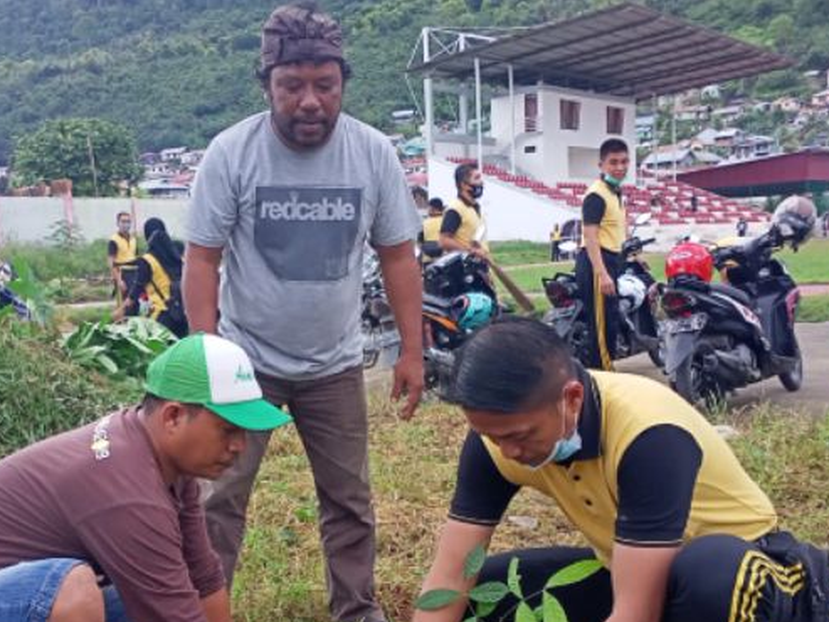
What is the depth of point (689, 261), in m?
5.941
